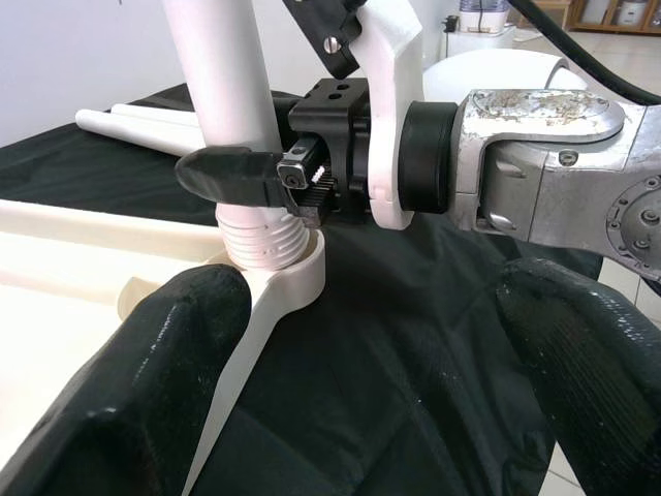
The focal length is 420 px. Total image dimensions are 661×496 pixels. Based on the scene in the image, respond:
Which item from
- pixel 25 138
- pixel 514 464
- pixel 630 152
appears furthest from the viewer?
pixel 25 138

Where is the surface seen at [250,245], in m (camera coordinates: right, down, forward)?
(-0.044, -0.001, 0.224)

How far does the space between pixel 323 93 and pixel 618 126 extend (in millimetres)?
105

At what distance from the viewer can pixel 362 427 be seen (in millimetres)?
195

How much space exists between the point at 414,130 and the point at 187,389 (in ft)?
0.401

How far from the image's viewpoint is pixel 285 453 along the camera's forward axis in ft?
0.613

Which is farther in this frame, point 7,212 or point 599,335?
point 7,212

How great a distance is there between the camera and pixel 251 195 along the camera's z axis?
179mm

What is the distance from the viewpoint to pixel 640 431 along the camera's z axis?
6.0cm

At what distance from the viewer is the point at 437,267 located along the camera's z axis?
27.8 cm

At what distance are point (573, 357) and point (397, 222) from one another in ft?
0.358

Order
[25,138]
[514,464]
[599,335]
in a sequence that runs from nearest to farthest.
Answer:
[599,335], [514,464], [25,138]

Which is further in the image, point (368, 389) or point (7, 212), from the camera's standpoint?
point (7, 212)

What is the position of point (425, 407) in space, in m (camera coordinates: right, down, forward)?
(0.044, 0.076, 0.201)

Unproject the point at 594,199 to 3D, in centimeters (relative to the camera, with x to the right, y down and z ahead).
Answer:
(8.8, -1.6, 14.1)

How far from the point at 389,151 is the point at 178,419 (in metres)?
0.118

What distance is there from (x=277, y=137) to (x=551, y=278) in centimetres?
14.5

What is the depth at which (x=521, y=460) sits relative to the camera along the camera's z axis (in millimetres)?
177

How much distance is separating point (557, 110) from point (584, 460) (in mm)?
115

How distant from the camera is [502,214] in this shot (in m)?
0.160

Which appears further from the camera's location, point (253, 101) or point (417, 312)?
point (417, 312)

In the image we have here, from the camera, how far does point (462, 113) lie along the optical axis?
15.1 centimetres

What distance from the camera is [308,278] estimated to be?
9.72 inches
